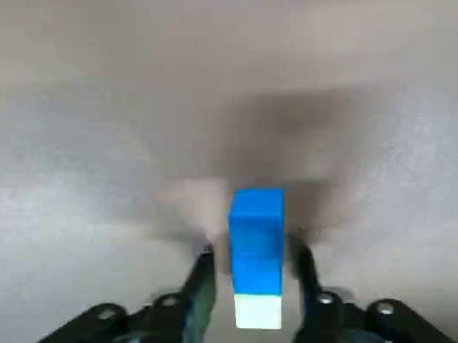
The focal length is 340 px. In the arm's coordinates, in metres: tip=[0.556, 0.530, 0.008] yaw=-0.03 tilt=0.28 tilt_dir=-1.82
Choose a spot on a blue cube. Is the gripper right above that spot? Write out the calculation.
Blue cube: at (255, 229)
Going straight down, the gripper lands at: (258, 266)
Offset right in the picture ≈ 0.003 m
Offset up in the picture ≈ 0.037 m
Picture right, in the arm's axes = (cos(yaw), sin(yaw)) = (cos(-0.03), sin(-0.03)) = (1.000, -0.030)
Picture up, in the arm's axes = (-sin(yaw), cos(yaw)) = (0.030, 1.000)
Move = offset right * picture right + offset up * picture up = 0.003 * (1.000, -0.030) + 0.037 * (0.030, 1.000) = (0.004, 0.037) m
Goal = tip + move = (0.556, 0.530) + (0.004, 0.037) = (0.560, 0.567) m
Distance to move = sqrt(0.004^2 + 0.037^2) = 0.037 m
Lined up (within 0.02 m)? 0.037 >= 0.02, so no
